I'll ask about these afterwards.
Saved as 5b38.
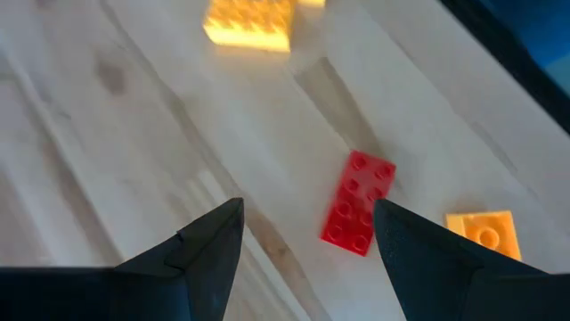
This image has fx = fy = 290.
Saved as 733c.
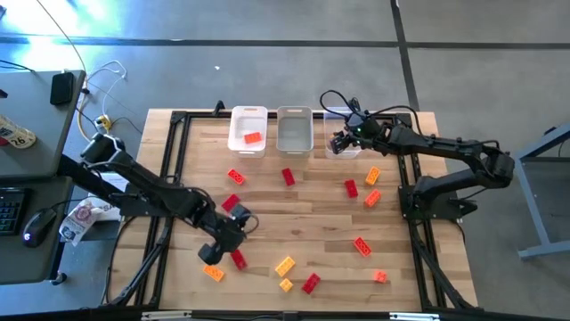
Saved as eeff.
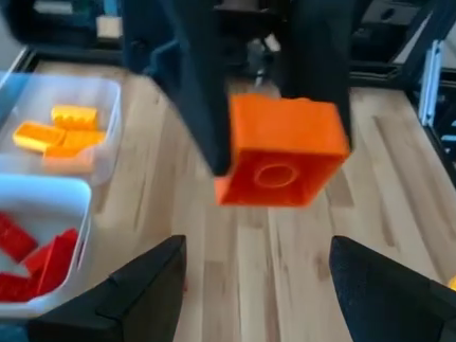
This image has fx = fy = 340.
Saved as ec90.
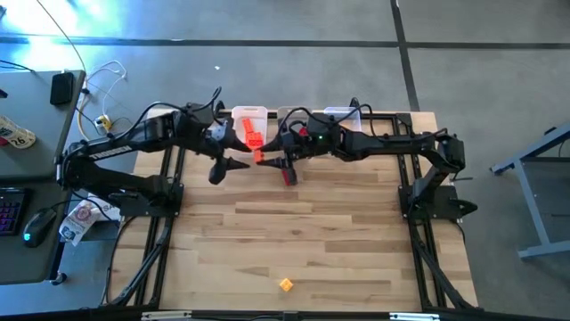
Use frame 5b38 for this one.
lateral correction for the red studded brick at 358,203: Right.
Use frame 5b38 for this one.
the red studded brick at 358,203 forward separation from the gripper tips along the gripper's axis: 3.0 inches.
